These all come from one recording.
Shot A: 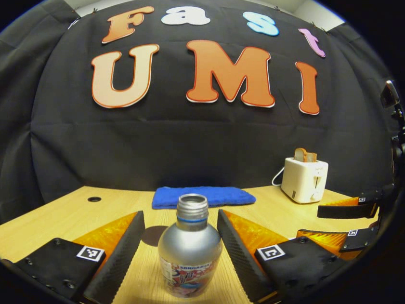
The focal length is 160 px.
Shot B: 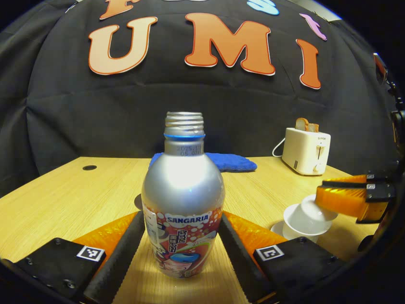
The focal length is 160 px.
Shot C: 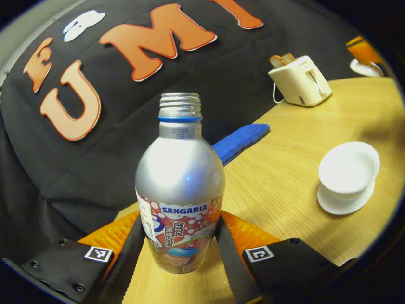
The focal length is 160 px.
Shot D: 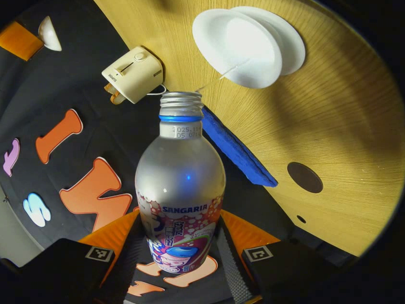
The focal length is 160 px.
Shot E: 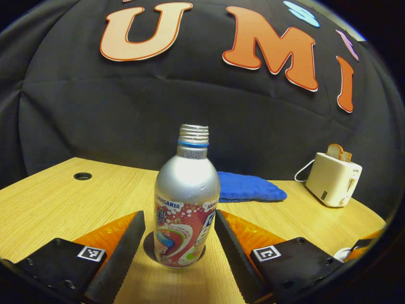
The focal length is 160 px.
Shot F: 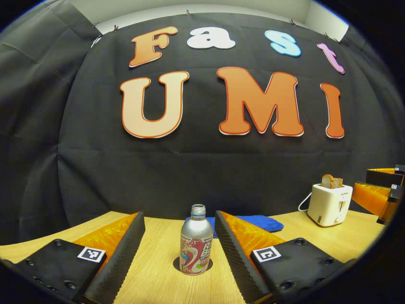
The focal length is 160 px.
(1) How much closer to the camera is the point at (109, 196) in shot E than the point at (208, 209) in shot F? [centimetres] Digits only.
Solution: 28.2
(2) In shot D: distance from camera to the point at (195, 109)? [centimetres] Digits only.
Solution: 9.3
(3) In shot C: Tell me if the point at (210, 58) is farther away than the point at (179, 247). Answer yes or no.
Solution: yes
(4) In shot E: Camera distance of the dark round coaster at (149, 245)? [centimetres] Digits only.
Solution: 16.6
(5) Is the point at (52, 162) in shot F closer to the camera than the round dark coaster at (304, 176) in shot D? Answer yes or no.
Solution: no
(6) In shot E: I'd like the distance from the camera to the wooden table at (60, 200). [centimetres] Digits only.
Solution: 19.9
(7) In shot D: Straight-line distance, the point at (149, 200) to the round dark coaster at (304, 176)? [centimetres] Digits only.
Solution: 31.1
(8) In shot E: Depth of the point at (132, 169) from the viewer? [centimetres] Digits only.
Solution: 42.0
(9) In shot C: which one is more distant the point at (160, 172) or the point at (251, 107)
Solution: point at (251, 107)
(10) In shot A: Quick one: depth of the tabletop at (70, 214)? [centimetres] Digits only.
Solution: 28.3
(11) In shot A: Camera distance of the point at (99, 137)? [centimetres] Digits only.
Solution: 46.8
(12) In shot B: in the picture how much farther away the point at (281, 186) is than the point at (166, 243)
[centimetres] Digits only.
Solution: 26.5
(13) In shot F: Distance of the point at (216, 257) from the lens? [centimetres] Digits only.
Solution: 30.4
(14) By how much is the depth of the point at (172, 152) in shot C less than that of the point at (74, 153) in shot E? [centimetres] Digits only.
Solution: 29.9
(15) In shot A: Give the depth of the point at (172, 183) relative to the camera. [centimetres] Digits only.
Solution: 55.3
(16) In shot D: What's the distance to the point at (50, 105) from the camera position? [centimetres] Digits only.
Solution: 36.5
